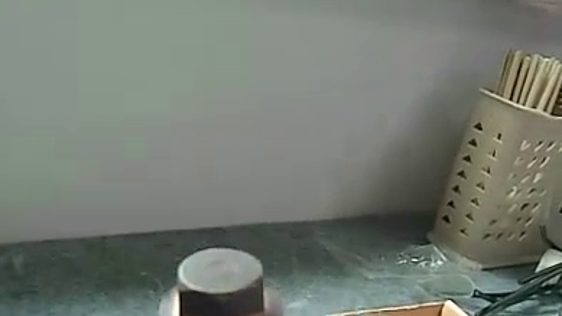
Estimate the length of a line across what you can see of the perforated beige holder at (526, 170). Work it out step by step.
Physical size ~ 14.5 cm
Edge pixels: (493, 266), (551, 116)
Size in the image = sqrt((551 - 493)**2 + (266 - 116)**2) = 161 px
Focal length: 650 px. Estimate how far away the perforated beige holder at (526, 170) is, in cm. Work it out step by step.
Depth = focal length * physical size / size in the image = 650 * 14.5 / 161 = 58.5 cm
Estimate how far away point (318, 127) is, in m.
0.583
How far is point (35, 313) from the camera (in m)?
0.436
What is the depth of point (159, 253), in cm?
53.5
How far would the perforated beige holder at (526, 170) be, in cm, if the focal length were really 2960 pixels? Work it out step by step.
Depth = focal length * physical size / size in the image = 2960 * 14.5 / 161 = 266.6 cm
